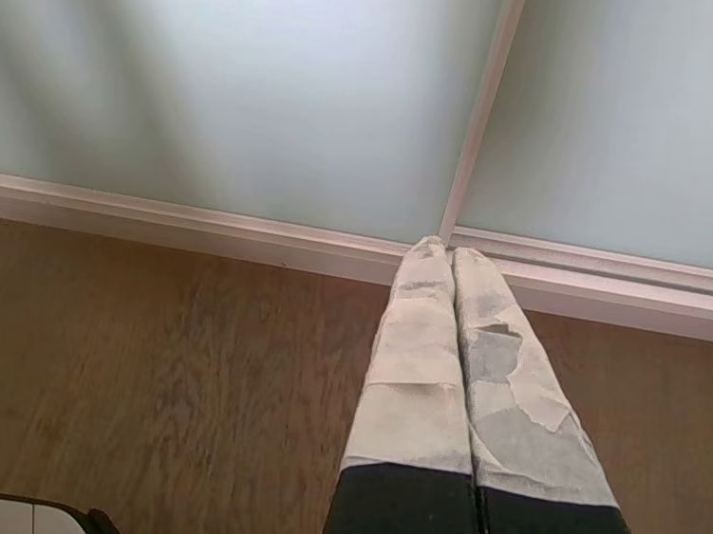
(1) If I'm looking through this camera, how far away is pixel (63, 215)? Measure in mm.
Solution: 854
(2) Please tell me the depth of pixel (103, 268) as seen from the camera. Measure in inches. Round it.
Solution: 34
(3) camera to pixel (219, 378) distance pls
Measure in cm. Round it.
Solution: 78
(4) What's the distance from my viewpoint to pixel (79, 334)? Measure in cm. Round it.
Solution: 80
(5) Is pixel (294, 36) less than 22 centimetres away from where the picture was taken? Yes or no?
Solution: No
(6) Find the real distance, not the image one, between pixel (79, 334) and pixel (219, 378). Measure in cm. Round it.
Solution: 19
